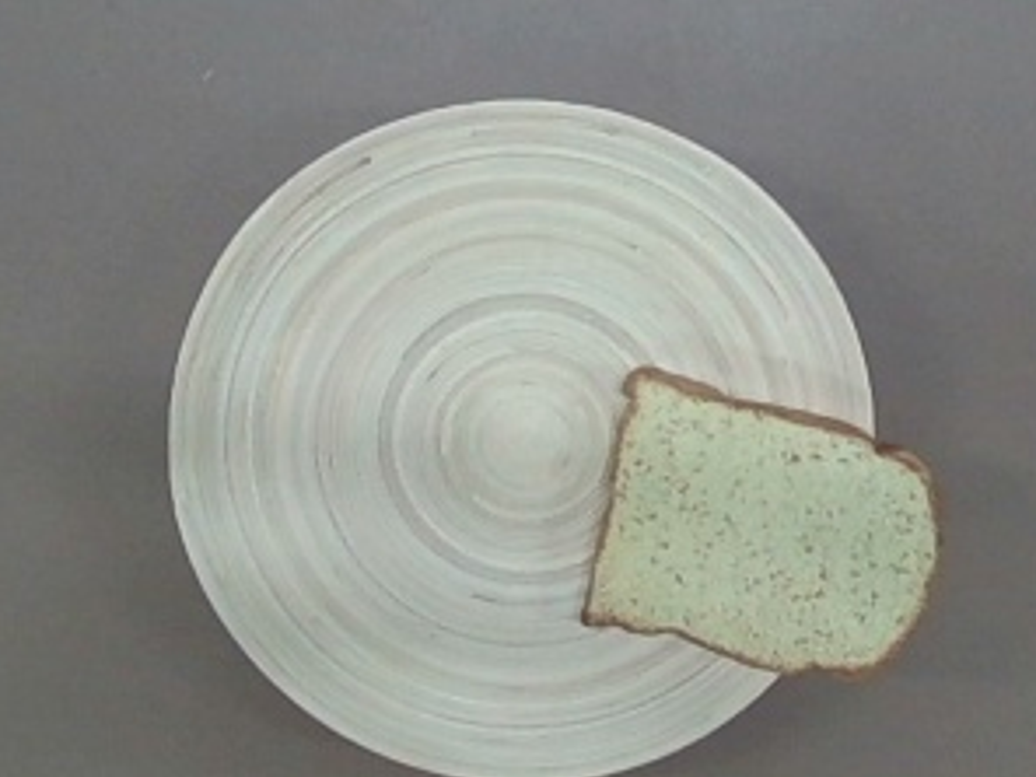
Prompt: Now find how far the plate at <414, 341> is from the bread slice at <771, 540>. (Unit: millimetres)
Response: Just about 176 millimetres.

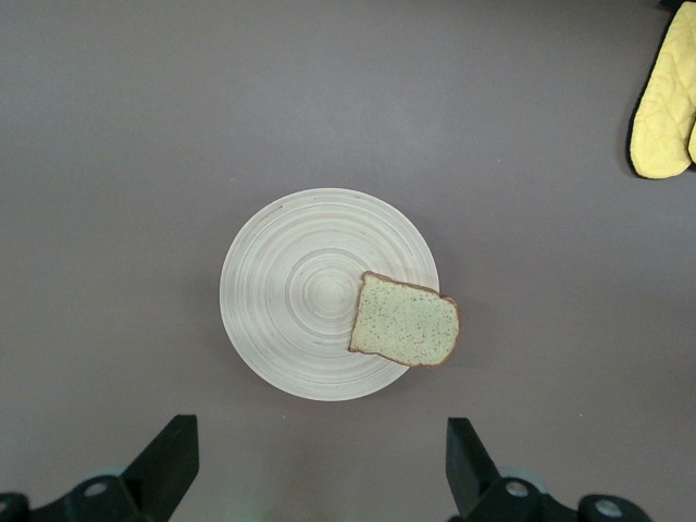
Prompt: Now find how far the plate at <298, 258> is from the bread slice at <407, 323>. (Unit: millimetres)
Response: Just about 174 millimetres.

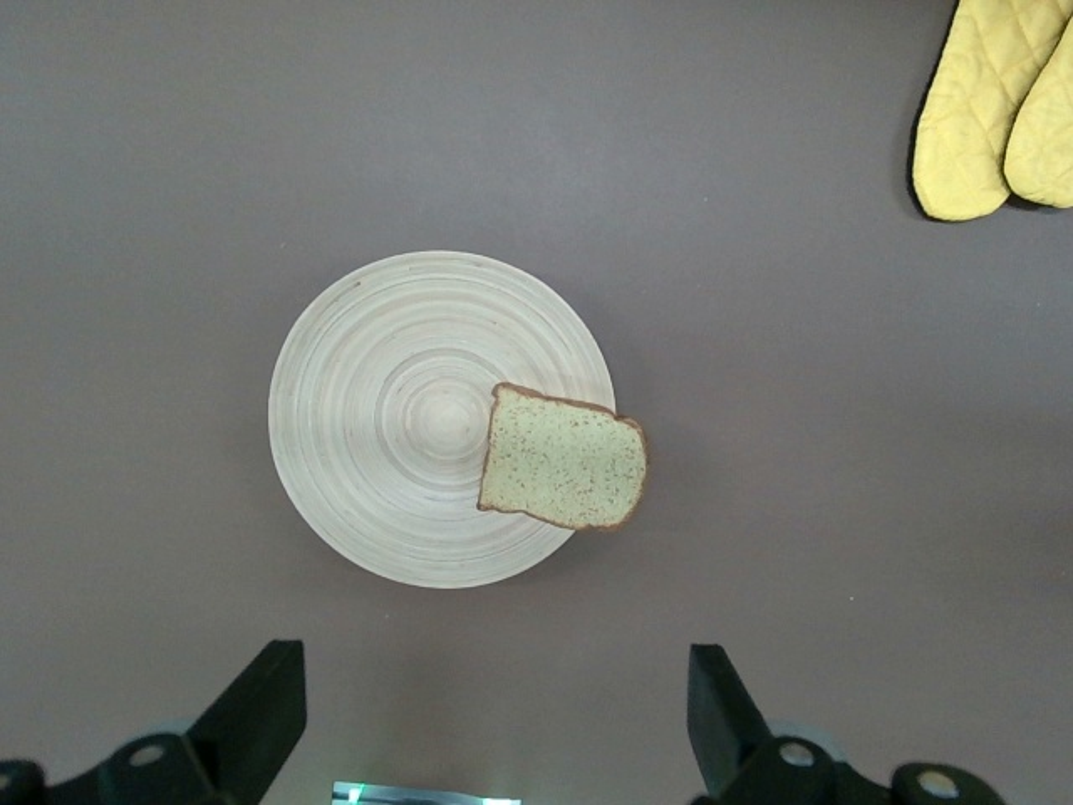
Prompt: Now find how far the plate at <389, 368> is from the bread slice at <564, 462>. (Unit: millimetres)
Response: Just about 175 millimetres.

